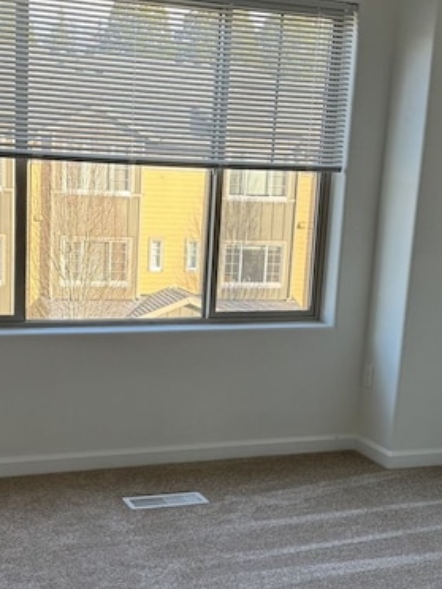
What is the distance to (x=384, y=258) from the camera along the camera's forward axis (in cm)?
441

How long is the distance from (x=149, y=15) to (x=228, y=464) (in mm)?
2105

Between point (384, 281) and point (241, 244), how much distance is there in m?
0.73

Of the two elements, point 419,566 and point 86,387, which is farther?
point 86,387

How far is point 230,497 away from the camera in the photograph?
382 centimetres

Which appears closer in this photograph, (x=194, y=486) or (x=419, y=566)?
(x=419, y=566)

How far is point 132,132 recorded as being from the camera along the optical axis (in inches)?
156

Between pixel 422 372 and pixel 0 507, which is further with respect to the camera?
pixel 422 372

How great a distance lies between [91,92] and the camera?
3852mm

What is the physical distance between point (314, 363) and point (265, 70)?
1440mm

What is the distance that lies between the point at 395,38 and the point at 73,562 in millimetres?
2844

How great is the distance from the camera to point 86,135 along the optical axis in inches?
152

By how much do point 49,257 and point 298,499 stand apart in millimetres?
1536

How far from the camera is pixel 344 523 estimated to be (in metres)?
3.63

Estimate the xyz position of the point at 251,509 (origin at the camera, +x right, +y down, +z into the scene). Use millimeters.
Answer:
(126, 909, 3714)

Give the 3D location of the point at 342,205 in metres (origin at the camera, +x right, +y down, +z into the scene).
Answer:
(0.59, -0.43, 4.39)

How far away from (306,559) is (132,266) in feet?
5.17

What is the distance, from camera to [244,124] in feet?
13.7

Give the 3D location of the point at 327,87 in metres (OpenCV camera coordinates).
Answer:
(0.50, -0.98, 4.30)

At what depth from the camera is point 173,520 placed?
3.56m

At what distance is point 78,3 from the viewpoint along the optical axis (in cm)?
380
